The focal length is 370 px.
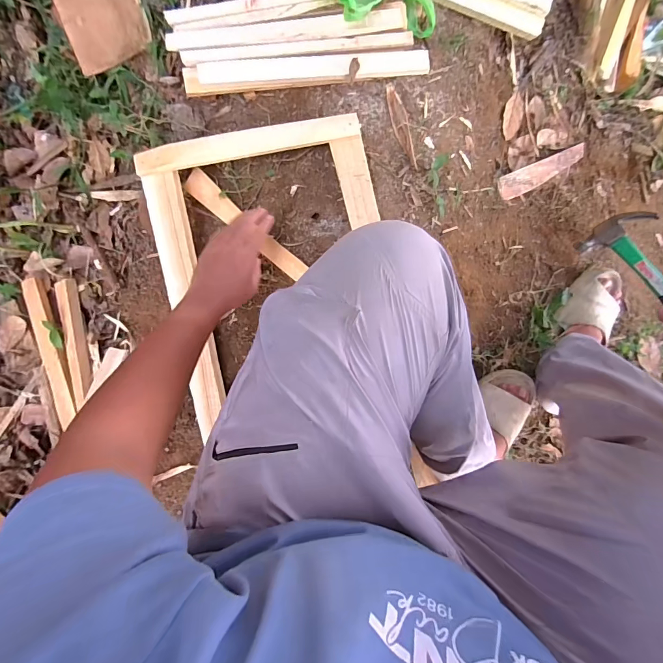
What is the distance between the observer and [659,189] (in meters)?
0.93

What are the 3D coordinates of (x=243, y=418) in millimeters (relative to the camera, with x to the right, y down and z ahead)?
(-92, 91, 414)

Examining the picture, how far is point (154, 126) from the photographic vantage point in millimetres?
711

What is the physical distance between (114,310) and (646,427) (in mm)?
963

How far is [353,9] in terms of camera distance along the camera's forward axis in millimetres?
547

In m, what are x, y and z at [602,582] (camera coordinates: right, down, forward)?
(0.248, 0.227, 0.336)

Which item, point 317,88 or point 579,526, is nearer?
point 579,526

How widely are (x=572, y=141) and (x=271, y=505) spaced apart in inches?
39.98

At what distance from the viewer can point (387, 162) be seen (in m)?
0.67

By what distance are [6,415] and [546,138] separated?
1.40 metres

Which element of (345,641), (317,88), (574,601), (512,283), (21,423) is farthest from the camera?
(21,423)

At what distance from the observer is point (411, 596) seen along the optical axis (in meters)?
0.29

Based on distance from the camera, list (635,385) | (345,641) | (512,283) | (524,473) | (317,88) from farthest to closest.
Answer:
(512,283) > (317,88) > (635,385) > (524,473) > (345,641)

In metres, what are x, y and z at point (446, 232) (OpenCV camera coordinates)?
(0.232, -0.200, 0.716)

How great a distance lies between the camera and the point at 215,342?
69.9 centimetres

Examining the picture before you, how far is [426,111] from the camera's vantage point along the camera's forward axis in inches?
26.86

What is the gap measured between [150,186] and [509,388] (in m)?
0.77

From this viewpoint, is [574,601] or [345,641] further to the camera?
[574,601]

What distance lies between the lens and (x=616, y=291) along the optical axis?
76.9 centimetres

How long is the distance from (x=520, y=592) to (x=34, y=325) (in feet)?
3.28

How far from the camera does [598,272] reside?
0.76 metres

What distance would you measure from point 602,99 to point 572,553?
1029 millimetres

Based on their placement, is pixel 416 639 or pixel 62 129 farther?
pixel 62 129
